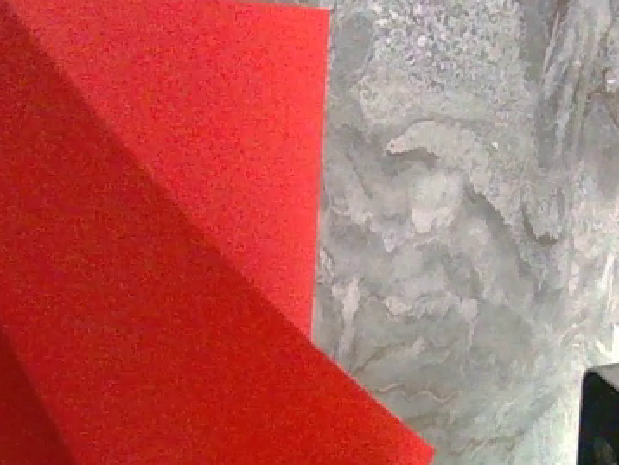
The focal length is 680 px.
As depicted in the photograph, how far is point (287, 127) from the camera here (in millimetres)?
116

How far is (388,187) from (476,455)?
120 millimetres

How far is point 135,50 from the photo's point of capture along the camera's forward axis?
0.297ft

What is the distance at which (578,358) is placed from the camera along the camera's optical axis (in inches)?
11.54

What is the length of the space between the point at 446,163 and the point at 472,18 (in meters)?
0.03

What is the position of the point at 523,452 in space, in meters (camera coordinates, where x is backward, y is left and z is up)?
(-0.260, -0.086, -0.088)

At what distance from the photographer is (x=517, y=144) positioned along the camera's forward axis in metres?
0.19

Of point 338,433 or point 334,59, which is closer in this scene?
point 338,433

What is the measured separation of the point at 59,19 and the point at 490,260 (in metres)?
0.14

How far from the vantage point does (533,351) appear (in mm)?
244

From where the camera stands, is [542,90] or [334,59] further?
[542,90]

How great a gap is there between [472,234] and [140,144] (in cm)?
11.3

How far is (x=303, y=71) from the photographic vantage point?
0.12 metres

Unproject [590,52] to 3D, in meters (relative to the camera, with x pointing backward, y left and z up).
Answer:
(-0.225, -0.095, 0.061)

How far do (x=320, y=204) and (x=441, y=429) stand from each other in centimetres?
9.8

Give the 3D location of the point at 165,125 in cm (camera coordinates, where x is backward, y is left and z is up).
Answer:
(-9.6, 2.0, 1.5)

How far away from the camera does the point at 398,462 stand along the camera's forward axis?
0.289 ft

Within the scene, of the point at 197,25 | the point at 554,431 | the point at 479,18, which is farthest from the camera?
the point at 554,431

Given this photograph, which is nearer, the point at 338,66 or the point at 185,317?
the point at 185,317

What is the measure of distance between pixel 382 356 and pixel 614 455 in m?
0.06

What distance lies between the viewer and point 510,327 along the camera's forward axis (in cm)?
22.1

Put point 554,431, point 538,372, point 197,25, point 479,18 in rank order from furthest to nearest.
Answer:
point 554,431
point 538,372
point 479,18
point 197,25

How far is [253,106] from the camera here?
0.355ft
